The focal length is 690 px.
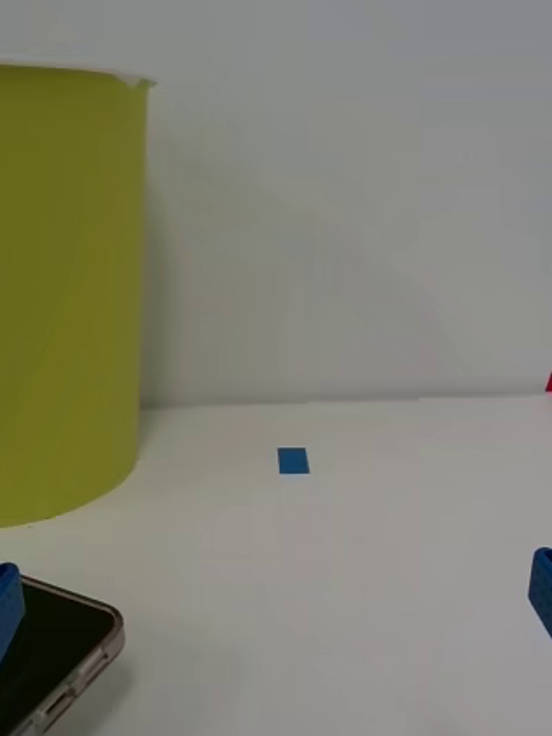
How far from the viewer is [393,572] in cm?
32.9

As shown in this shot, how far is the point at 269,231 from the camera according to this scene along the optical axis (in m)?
0.51

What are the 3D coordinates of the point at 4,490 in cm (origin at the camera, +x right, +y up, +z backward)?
(-14.5, -6.5, -36.3)

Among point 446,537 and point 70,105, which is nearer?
point 70,105

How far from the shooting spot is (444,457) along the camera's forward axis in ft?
1.48

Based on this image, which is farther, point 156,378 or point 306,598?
point 156,378

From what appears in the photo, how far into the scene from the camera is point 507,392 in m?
0.57

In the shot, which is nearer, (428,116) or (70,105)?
(70,105)

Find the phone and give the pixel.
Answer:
[25, 638]

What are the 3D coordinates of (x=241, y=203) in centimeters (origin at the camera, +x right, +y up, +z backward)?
(-2.5, 11.8, -49.6)

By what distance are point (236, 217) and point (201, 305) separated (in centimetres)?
7.0

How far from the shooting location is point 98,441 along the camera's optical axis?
39.0 centimetres

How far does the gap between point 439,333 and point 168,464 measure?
0.790ft

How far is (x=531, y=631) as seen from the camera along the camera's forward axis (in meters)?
0.29

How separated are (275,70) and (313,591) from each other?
1.121ft

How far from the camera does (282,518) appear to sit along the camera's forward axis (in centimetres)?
37.8

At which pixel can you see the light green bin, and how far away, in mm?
(0, 287), 325 mm

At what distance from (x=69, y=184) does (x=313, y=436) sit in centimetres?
24.3

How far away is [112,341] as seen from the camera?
1.252 feet
